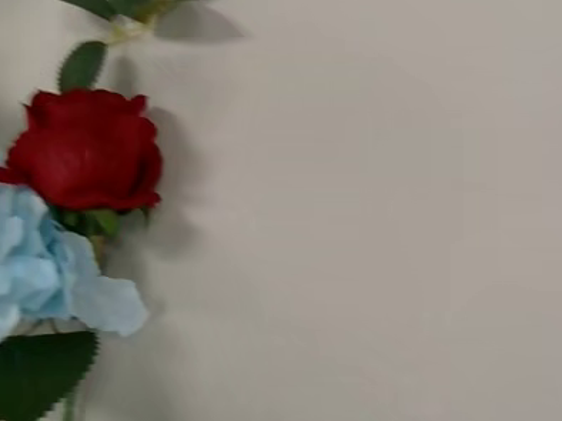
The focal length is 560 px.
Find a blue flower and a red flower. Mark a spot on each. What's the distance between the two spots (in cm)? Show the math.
Blue flower: at (33, 266), depth ≈ 27.3 cm
Red flower: at (76, 149), depth ≈ 27.3 cm
Difference across the image ≈ 6.1 cm
Depth difference = 27.3 - 27.3 = 0.0 cm
Straight-line distance = sqrt(difference across the image^2 + depth difference^2) = sqrt(6.1^2 + 0.0^2) = 6.1 cm
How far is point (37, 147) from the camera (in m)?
0.278
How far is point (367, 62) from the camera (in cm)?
27.6
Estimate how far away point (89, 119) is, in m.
0.277
